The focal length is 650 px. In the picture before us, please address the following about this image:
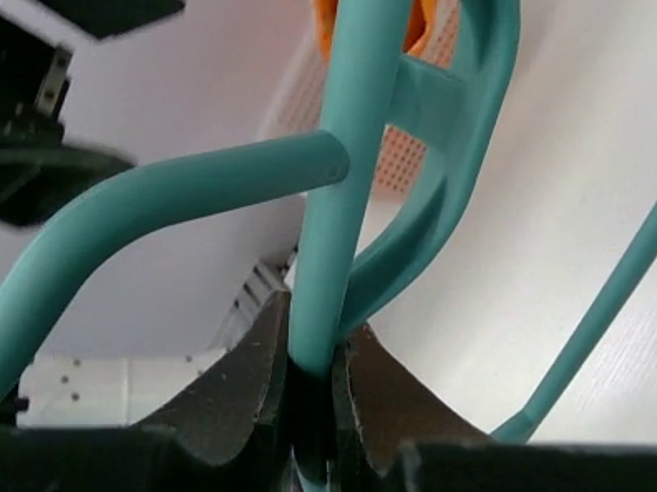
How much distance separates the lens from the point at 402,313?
70.6 centimetres

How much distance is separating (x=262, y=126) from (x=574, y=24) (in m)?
0.414

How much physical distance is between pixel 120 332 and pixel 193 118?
1.052 ft

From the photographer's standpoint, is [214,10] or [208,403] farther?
[214,10]

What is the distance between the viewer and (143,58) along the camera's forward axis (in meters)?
0.775

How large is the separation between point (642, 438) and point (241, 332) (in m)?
0.580

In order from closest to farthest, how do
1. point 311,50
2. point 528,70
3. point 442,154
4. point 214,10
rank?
1. point 442,154
2. point 528,70
3. point 214,10
4. point 311,50

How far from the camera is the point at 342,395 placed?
3.48 inches

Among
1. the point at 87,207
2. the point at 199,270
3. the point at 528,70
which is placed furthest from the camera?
the point at 199,270

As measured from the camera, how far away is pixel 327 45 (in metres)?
0.665

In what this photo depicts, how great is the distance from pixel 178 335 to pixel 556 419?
0.592 meters

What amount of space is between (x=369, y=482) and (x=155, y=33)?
802mm

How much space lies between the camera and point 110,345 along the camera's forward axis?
92.2 cm

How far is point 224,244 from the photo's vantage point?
3.071ft

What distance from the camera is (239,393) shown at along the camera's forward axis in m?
0.088

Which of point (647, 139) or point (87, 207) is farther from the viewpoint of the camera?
point (647, 139)

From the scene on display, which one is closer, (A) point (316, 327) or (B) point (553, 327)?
(A) point (316, 327)

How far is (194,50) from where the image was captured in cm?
79.8

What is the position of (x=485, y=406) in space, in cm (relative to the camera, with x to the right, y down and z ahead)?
(14.0, 14.4, 58.9)

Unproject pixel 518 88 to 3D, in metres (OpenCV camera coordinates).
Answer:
(0.199, -0.165, 0.671)

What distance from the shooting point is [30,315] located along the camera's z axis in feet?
0.283

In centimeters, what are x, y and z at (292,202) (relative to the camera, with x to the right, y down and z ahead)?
(-5.2, -6.4, 95.3)
